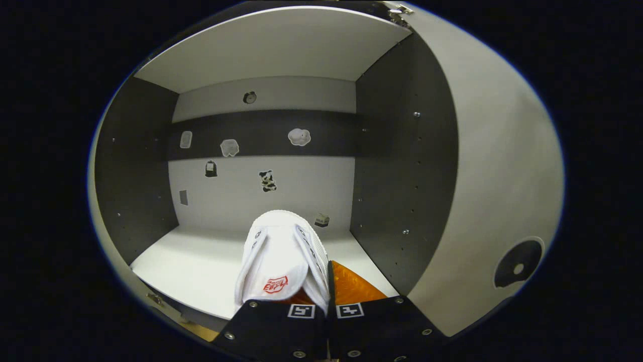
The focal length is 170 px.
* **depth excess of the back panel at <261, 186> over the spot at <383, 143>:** 11.1cm
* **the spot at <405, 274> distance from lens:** 15.9cm
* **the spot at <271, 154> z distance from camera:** 33.0cm
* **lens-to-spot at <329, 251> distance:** 31.0cm
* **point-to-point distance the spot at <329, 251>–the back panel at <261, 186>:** 21.9cm
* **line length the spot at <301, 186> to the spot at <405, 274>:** 28.6cm
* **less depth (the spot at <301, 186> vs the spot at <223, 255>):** The spot at <223, 255>
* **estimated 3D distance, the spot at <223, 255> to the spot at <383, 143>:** 38.2cm
